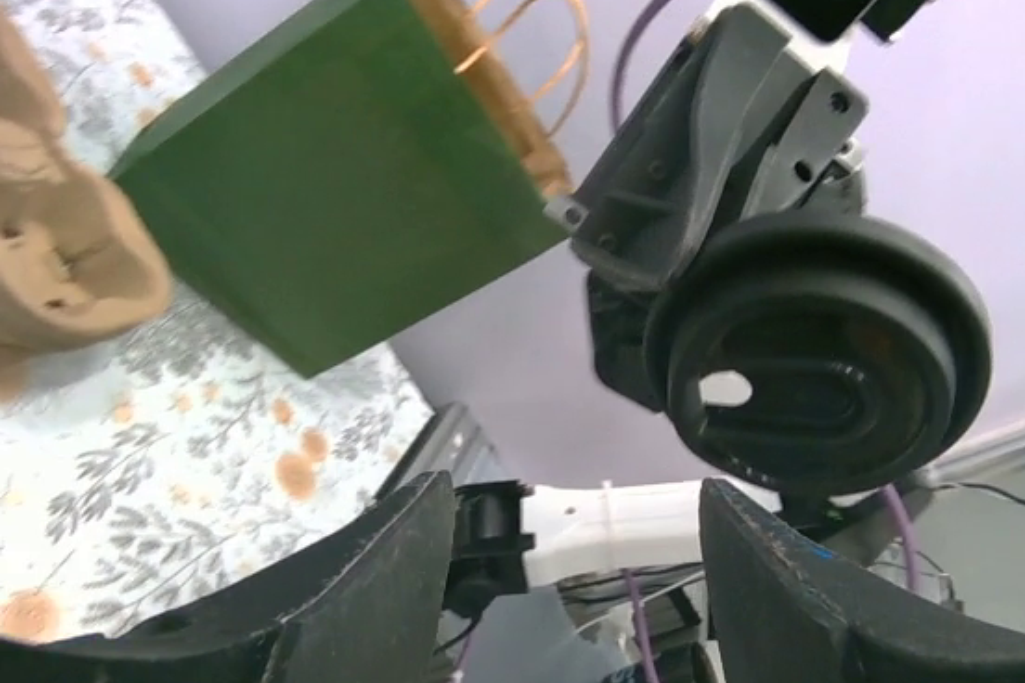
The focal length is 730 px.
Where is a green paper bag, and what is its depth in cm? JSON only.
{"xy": [340, 186], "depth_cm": 50.0}
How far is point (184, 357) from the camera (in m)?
0.52
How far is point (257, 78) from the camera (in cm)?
44.5
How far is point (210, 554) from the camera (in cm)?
47.5
